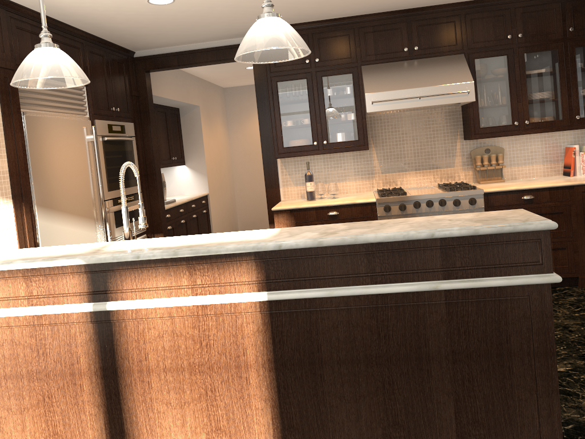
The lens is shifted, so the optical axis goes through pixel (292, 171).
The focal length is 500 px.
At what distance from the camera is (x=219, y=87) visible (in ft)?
27.7

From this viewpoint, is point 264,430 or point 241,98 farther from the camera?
point 241,98

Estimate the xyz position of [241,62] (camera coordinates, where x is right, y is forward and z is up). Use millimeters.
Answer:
(-218, 2152, 468)

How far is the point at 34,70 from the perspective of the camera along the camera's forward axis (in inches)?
81.3

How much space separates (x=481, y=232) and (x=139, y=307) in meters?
1.27

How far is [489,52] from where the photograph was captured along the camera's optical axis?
457 cm

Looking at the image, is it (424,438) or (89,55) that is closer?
(424,438)

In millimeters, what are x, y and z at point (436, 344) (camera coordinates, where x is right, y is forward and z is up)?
(515, 1801, -618)

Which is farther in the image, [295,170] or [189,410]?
[295,170]

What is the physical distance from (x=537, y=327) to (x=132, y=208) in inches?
71.3

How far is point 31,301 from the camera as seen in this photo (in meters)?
1.97

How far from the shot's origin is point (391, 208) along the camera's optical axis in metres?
4.41

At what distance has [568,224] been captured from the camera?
4.29 metres

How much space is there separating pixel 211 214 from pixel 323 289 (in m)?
5.68

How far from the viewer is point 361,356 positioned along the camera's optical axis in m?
1.84

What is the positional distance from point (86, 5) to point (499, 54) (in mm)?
3482

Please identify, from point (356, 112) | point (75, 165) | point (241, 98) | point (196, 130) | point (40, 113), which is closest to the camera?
point (40, 113)

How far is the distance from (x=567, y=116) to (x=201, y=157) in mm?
4700

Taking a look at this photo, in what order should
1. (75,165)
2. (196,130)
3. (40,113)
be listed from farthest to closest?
1. (196,130)
2. (75,165)
3. (40,113)

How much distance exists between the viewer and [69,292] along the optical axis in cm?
196

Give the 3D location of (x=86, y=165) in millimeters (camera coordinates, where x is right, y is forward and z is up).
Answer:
(-1696, 4155, 52)

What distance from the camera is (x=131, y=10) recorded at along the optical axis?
152 inches

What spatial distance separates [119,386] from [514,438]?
4.83 feet
